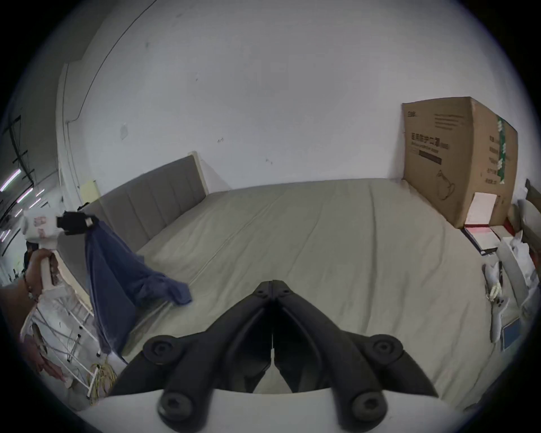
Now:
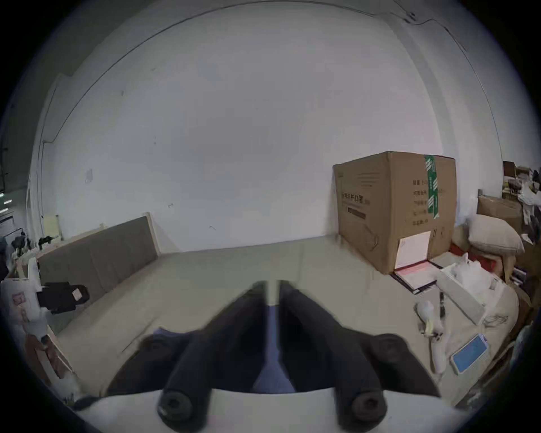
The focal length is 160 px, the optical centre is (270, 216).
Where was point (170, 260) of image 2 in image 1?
[220, 200]
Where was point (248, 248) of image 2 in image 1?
[309, 183]
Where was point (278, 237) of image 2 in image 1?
[341, 173]
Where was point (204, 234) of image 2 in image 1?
[259, 169]
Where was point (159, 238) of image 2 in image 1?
[207, 177]
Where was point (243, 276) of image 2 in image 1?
[312, 210]
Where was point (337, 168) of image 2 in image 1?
[407, 107]
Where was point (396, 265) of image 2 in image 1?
[466, 221]
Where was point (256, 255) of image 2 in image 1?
[321, 190]
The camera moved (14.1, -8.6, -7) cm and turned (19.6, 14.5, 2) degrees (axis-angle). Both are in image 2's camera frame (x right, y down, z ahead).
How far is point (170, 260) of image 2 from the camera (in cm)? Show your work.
Match in image 1: (220, 200)
Lens distortion: too large to triangulate
Depth ≈ 100.5 cm
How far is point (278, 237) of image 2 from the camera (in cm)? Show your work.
Match in image 1: (341, 173)
Lens distortion: too large to triangulate
Depth ≈ 114.6 cm
